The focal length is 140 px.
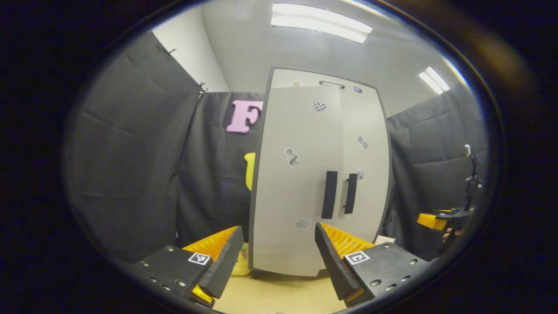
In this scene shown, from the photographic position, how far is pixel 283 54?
185.5cm

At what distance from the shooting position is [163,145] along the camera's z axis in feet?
2.60

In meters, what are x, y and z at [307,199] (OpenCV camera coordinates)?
(0.093, 0.156, 0.437)

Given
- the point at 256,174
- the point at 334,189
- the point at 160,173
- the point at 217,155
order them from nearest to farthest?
the point at 334,189
the point at 256,174
the point at 160,173
the point at 217,155

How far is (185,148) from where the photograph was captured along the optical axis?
1.03m

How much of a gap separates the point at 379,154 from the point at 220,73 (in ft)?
10.28

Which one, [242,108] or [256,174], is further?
[242,108]

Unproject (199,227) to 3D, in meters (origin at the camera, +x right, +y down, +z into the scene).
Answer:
(-0.687, 0.676, 0.909)

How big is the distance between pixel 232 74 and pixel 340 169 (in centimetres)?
315.7

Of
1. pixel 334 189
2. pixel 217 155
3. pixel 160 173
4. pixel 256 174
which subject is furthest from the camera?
pixel 217 155

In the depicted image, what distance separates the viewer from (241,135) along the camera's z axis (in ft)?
3.71

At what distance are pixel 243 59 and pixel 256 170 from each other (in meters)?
2.75

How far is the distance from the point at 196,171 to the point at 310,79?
1.10 m

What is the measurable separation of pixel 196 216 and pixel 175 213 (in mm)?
204

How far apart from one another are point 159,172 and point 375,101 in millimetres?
1486

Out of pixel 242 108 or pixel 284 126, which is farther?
pixel 242 108

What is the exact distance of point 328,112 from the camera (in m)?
0.47

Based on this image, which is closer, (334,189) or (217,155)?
(334,189)

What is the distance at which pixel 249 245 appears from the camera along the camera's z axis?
16.78 inches

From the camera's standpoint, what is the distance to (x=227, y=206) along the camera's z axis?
1.00 metres

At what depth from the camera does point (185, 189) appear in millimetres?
948

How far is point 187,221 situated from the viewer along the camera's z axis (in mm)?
889

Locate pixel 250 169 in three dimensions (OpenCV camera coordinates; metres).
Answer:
(-0.221, 0.105, 1.071)
